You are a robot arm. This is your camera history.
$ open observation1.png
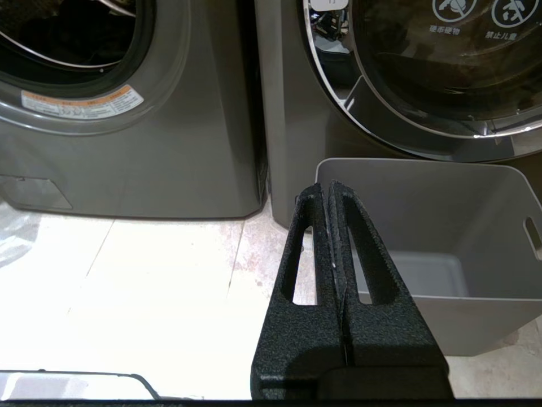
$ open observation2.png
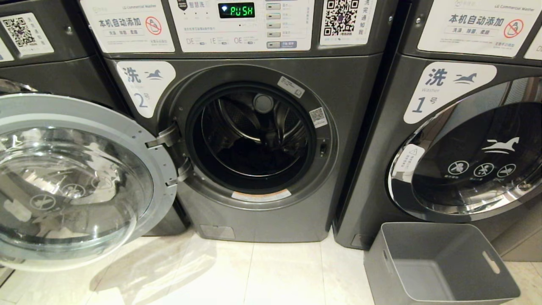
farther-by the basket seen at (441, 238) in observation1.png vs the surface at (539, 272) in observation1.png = 23.4 cm.
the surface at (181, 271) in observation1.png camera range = 84.4 cm.
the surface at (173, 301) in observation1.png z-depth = 79.8 cm.
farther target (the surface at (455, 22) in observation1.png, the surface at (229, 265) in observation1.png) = The surface at (229, 265) in observation1.png.
